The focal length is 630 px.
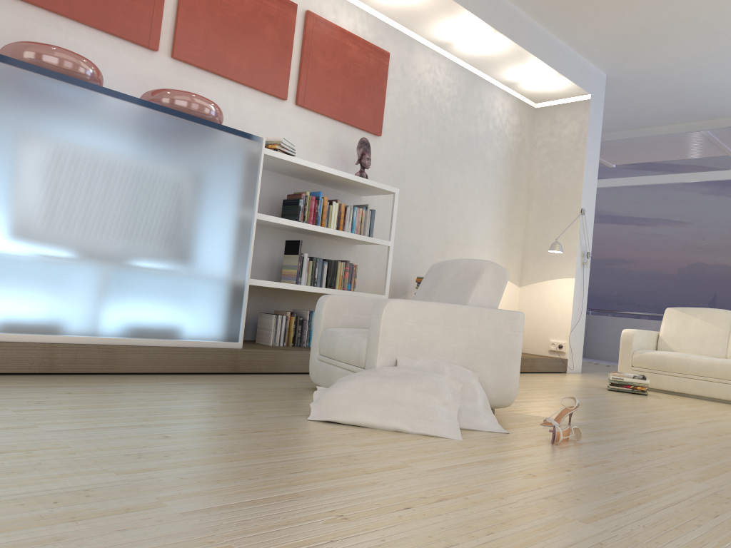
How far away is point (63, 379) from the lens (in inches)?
126

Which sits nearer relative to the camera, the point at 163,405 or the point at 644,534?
the point at 644,534

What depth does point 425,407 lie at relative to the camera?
110 inches

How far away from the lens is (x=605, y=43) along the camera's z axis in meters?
6.78

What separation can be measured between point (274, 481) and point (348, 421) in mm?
964

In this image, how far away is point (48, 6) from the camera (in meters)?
3.82

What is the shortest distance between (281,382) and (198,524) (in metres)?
2.53

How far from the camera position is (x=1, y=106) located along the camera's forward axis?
3.09 metres

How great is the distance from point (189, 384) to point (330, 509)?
6.61ft

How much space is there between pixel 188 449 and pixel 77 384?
1.29 meters

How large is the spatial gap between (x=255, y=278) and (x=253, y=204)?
99 centimetres

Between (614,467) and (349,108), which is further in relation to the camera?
(349,108)

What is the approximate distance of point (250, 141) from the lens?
162 inches

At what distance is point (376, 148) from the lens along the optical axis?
5895mm

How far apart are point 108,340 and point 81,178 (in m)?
0.89

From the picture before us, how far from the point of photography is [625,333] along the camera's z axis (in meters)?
6.20

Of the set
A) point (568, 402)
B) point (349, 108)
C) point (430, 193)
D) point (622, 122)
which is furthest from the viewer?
point (622, 122)

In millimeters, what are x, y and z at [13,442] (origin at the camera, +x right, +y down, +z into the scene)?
(-1072, 512, 1927)

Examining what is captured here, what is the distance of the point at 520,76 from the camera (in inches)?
277

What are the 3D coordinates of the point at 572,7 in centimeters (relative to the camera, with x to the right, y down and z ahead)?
(199, -256, 609)

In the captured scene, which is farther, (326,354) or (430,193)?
(430,193)

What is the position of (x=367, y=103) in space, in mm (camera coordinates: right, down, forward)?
(16, -1549, 5735)

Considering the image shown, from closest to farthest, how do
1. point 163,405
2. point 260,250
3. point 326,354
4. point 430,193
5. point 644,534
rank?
point 644,534, point 163,405, point 326,354, point 260,250, point 430,193
